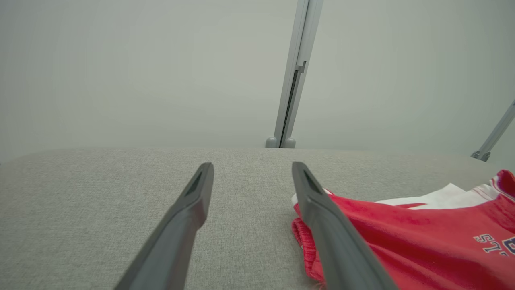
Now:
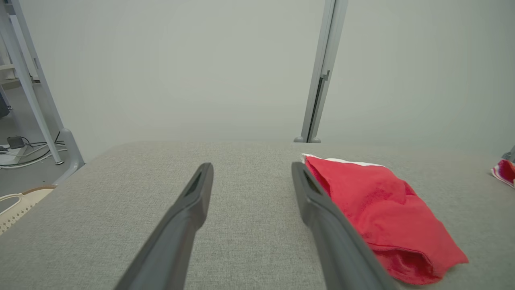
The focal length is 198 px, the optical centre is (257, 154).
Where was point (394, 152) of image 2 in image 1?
[384, 161]
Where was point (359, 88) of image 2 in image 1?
[337, 83]
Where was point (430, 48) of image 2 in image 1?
[412, 41]
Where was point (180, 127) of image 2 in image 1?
[127, 127]
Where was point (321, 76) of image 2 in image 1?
[296, 69]
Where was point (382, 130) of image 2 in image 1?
[360, 129]
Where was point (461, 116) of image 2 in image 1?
[436, 115]
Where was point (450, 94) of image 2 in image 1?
[428, 92]
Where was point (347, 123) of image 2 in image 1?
[324, 121]
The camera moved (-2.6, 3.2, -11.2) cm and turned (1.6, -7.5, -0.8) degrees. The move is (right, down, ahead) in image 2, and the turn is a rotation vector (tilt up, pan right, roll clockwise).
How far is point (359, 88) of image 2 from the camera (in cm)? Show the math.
Same point in image 1: (337, 83)
Lens distortion: small
With the camera's turn undone = (337, 83) rotated by (-1.6, 7.5, 0.8) degrees = (369, 86)
Shift in x = 369 − 359 = 10 px
Pixels from centre = 369 − 257 = 112 px
Depth = (focal length × move right − pixels from centre × move ahead) / shift = (198 × (-2.6) − 112 × (-11.2)) / 10 = (-514.8 − (-1254.4)) / 10 = 739.6 / 10 = 74.0 cm
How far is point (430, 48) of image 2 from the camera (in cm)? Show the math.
Same point in image 1: (412, 41)
Lens distortion: too large to triangulate
Depth by eye ≈ 66.9 cm
